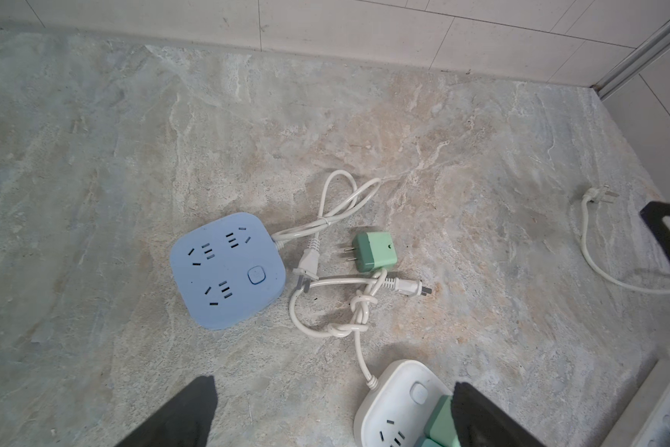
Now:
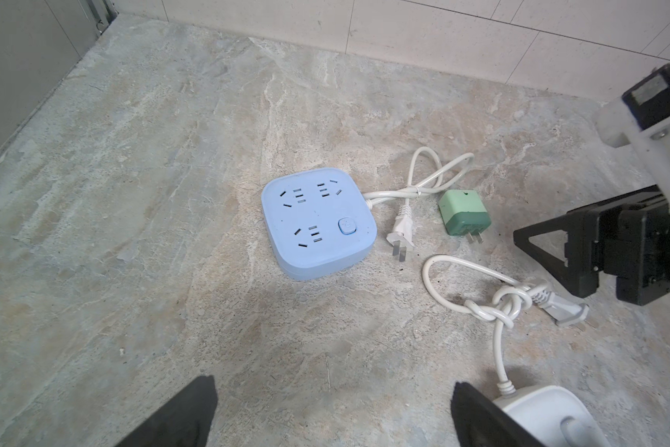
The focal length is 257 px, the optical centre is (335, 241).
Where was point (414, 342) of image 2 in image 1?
[326, 365]
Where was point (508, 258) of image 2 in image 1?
[413, 269]
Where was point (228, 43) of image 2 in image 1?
[120, 57]
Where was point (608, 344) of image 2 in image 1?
[488, 331]
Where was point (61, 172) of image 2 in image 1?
out of view
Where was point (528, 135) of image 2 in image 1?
[444, 132]
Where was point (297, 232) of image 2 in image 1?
[207, 291]
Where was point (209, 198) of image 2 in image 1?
[120, 259]
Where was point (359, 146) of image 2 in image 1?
[275, 172]
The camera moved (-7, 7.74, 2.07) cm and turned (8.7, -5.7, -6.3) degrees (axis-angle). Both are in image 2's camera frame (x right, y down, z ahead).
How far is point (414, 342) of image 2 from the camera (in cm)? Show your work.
Same point in image 1: (326, 365)
Lens distortion: small, but non-square pixels can throw off triangulation
Estimated depth ~ 23.0 cm
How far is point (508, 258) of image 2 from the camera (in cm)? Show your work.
Same point in image 1: (413, 269)
Lens distortion: small
Corrected for the turn = (413, 269) rotated by (-8.7, 5.7, 6.3) degrees = (439, 322)
Disparity in x = 439 - 508 = -69 px
Pixels from centre = 439 - 335 = 104 px
Depth = (focal length * move right - pixels from centre * move ahead) / disparity = (257 * (-7) - 104 * 2.07) / (-69) = (-1799 - 215.28) / (-69) = -2014.28 / (-69) = 29.2 cm
